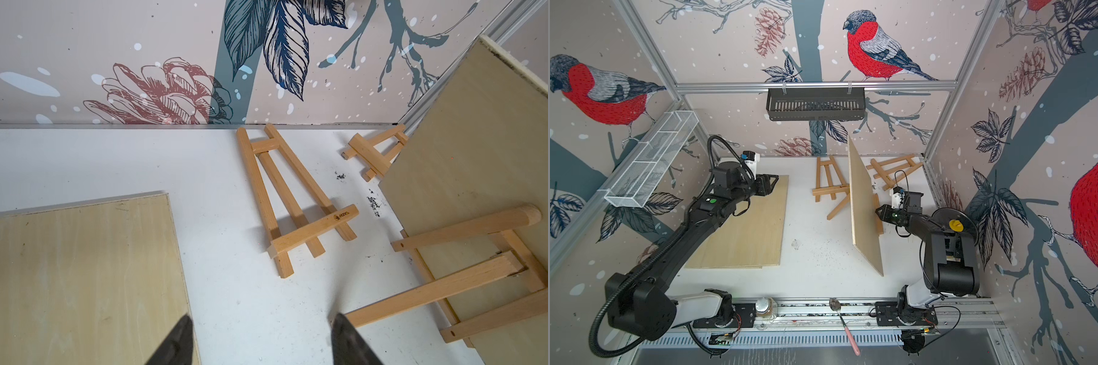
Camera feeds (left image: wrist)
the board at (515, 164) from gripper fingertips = 31.3 cm.
